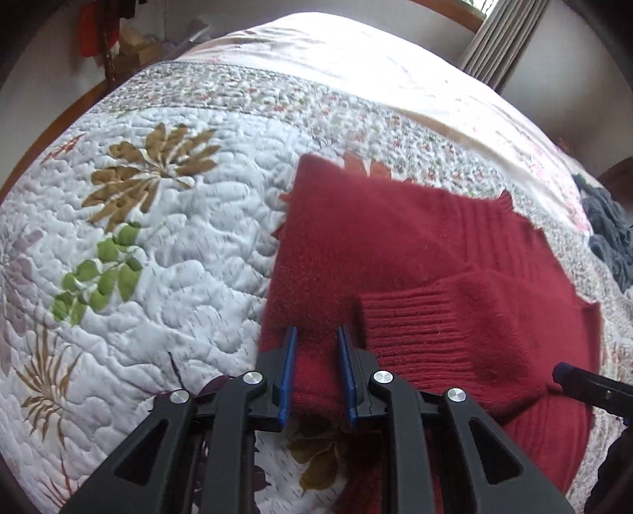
A string stretched from the point at (368, 321) to the quilt at pixel (158, 257) would measure 13 centimeters.
Relative to the camera, the quilt at pixel (158, 257) sits at a depth of 13 centimeters.
The point at (384, 128) has a depth from the camera of 28 centimeters.
Of the point at (193, 378) and the point at (366, 68), the one farther from the camera is the point at (366, 68).
Comparing how far the point at (368, 321) and the point at (339, 136) are from the camera, the nearer is the point at (368, 321).
The distance from the camera to the point at (110, 254) is 12 centimeters.
